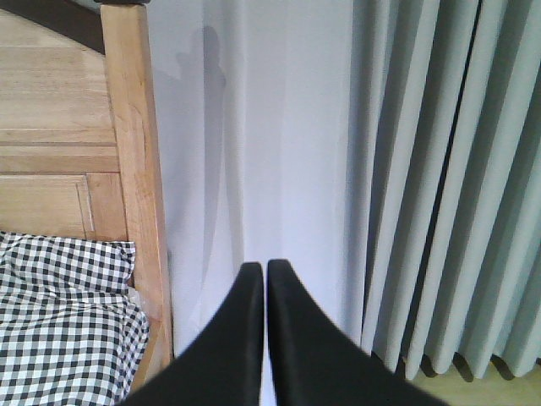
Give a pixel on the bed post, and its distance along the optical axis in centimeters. (136, 169), 78.3 cm
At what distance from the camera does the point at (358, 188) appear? 101.8 cm
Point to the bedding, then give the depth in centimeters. (59, 339), 66.3 cm
